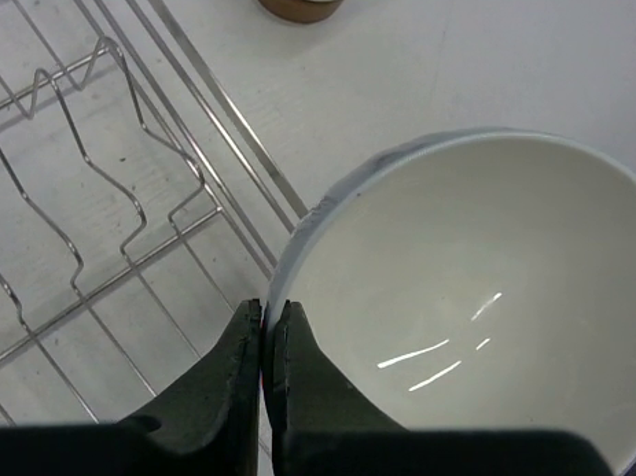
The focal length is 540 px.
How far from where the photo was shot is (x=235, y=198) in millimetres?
331

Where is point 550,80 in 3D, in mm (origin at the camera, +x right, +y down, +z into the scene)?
(179, -122, 409)

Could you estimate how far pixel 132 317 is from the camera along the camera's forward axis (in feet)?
1.018

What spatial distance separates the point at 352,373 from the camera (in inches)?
6.96

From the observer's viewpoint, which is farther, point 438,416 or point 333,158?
point 333,158

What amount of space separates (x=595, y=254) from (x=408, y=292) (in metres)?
0.059

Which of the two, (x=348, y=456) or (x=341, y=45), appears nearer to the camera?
(x=348, y=456)

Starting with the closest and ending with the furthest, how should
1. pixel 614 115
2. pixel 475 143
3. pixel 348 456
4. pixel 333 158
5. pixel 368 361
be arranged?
1. pixel 348 456
2. pixel 475 143
3. pixel 368 361
4. pixel 333 158
5. pixel 614 115

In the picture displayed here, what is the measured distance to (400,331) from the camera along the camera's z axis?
7.22 inches

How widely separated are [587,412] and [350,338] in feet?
0.254

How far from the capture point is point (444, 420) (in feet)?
0.603

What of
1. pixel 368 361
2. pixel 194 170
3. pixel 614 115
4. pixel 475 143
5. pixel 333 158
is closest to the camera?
pixel 475 143

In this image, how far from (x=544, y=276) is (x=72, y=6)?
0.968 ft

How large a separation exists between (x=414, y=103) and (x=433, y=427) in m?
0.248

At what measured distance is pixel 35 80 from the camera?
0.294m

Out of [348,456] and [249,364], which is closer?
[348,456]

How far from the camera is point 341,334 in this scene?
6.84 inches

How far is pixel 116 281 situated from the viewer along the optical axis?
1.011 ft

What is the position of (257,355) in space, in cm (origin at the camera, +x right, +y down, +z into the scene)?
(-1.2, 2.3, 10.7)

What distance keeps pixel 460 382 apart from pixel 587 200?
0.074 meters

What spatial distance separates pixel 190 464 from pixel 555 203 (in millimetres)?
150

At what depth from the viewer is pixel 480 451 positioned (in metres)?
0.034

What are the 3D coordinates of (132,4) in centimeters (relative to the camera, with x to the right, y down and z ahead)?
(-11.3, -14.2, 31.6)
